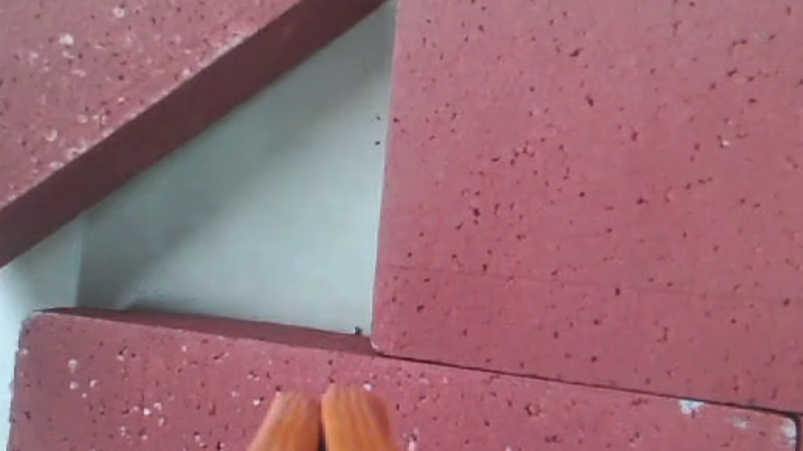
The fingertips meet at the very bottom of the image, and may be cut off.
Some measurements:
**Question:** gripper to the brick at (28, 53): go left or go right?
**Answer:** left

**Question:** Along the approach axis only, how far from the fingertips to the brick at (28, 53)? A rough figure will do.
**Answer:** roughly 14 centimeters

